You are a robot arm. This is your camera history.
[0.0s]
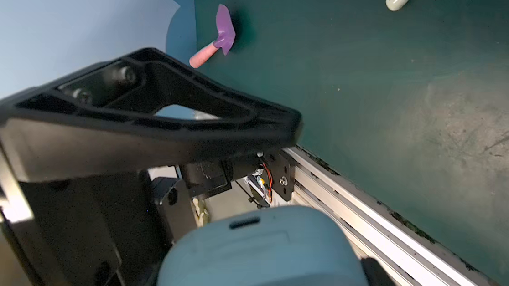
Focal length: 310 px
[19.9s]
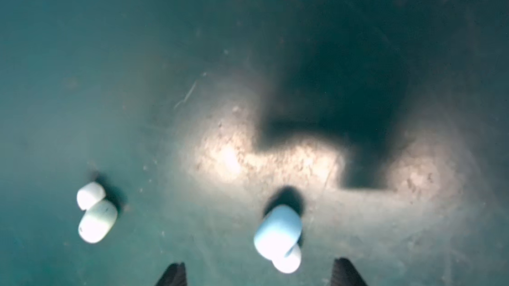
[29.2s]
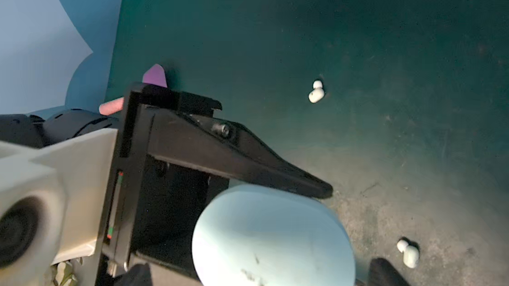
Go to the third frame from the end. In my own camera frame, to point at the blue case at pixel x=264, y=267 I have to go up.
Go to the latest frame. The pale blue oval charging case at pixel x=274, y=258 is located 1.4 centimeters from the end effector's fingertips.
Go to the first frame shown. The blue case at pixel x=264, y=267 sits 7.1 centimeters from the camera.
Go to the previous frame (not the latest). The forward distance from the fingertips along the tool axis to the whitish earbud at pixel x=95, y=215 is 4.7 centimeters.
